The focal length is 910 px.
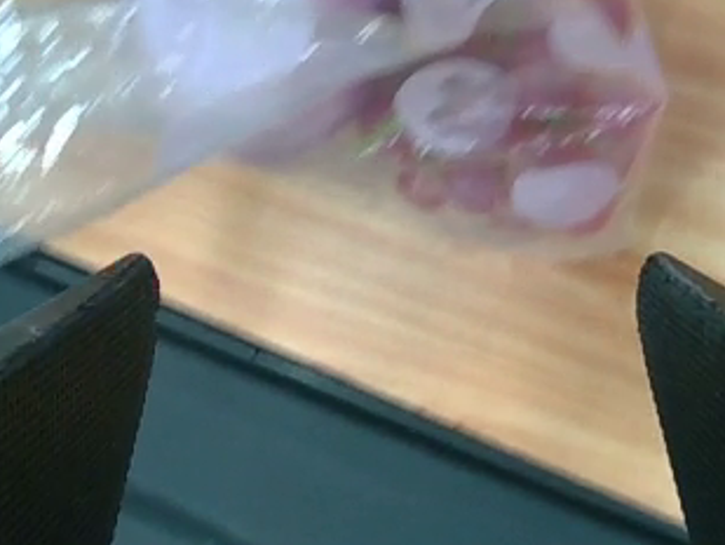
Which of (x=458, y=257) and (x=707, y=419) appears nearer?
(x=707, y=419)

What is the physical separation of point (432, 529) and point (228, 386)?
78 mm

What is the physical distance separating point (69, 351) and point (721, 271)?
0.193 meters

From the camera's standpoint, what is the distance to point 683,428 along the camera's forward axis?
13.2cm

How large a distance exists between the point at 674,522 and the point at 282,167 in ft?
0.512

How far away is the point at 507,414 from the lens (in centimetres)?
27.5

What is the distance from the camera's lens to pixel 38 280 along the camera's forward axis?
320 mm

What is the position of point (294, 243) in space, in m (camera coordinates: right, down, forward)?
(-0.021, -0.010, 0.289)

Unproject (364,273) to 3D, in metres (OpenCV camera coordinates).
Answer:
(0.001, 0.000, 0.283)

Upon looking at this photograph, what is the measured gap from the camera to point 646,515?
26.6 centimetres

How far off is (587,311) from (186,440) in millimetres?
136

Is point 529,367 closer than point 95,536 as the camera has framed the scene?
No

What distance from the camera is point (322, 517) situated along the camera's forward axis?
0.295 meters

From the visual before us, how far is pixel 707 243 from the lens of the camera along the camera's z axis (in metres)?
0.251

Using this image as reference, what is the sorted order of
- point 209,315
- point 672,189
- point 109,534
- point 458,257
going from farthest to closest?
point 209,315 > point 458,257 > point 672,189 > point 109,534

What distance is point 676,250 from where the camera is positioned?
9.99 inches

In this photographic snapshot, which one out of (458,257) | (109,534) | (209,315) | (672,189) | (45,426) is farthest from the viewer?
(209,315)

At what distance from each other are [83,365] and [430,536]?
187 millimetres

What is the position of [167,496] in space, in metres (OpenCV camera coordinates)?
(-0.063, 0.072, 0.311)

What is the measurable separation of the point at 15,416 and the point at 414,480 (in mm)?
197

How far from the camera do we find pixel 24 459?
10.3cm

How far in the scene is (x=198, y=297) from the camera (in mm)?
302

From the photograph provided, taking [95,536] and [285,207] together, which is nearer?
[95,536]
